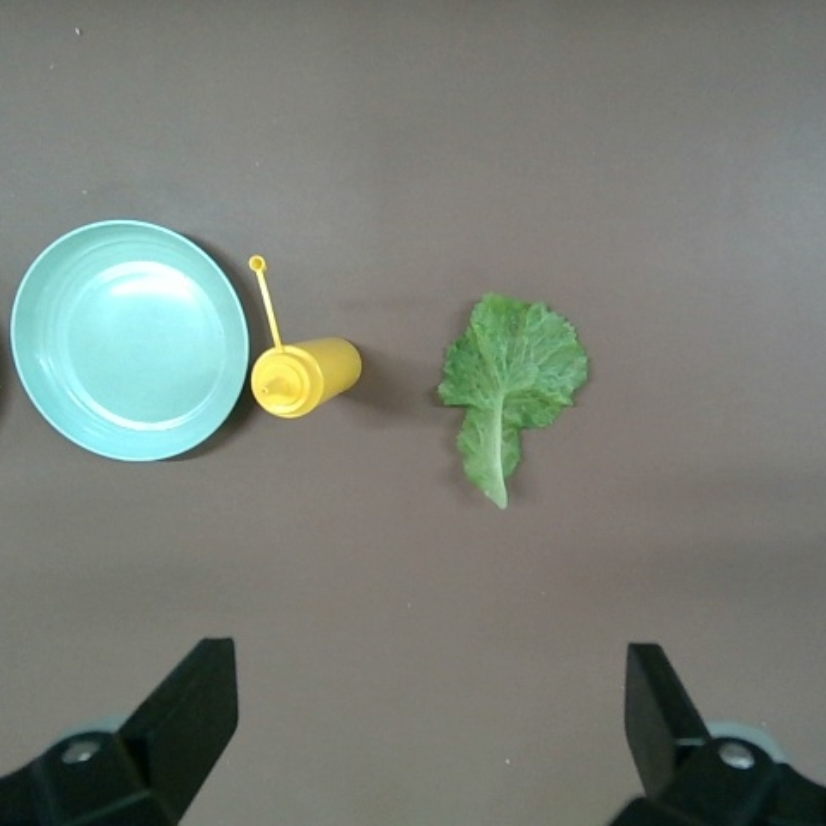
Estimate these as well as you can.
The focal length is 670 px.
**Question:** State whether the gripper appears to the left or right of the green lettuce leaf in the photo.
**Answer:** left

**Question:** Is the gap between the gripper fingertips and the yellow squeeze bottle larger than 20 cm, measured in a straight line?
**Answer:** Yes.

